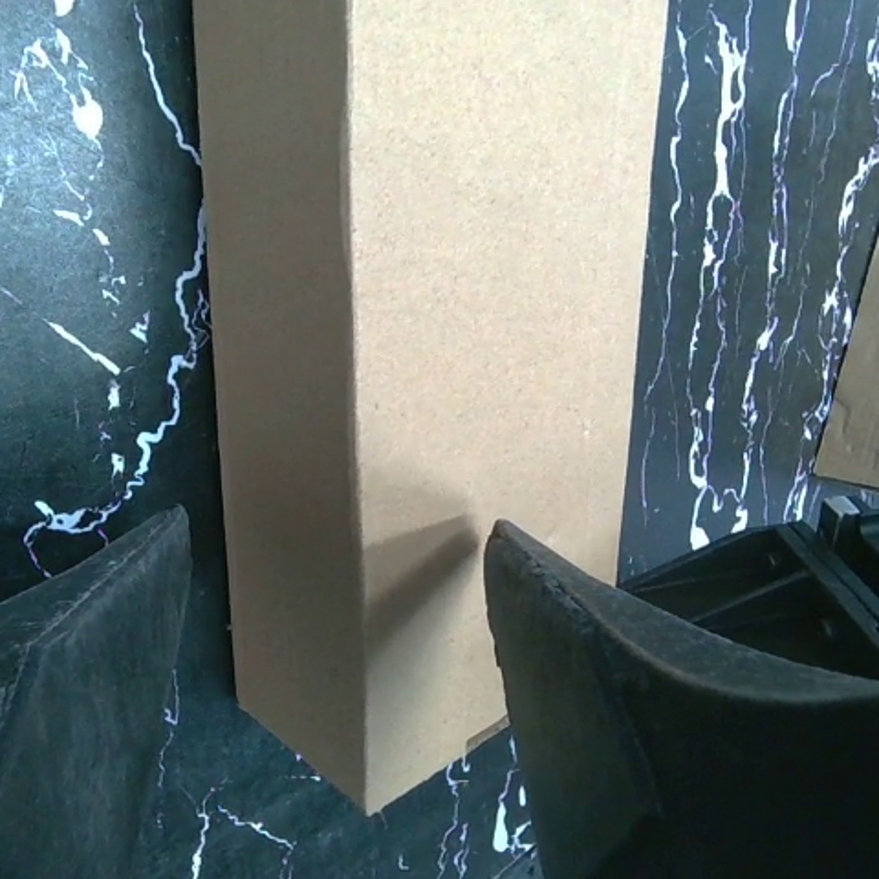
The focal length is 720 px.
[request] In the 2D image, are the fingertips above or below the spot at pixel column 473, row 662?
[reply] Above
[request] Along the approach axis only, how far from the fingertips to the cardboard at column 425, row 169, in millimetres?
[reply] Around 34 millimetres
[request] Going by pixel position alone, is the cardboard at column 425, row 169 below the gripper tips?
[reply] No
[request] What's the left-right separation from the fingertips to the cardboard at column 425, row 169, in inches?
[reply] Right: 0.6 inches
